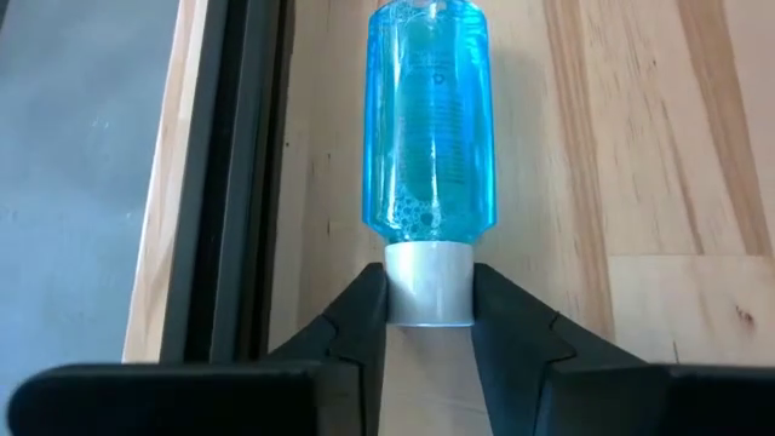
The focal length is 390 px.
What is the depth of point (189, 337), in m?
0.093
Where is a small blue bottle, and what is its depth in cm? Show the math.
Location: (429, 150)
Opposite edges: (363, 162), (493, 162)
Size in the image = 493 − 363 = 130 px
Real size ≈ 3.3 cm
Depth = focal length × real size / size in the image = 390 × 3.3 / 130 = 9.9 cm
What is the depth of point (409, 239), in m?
0.091
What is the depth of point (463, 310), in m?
0.090
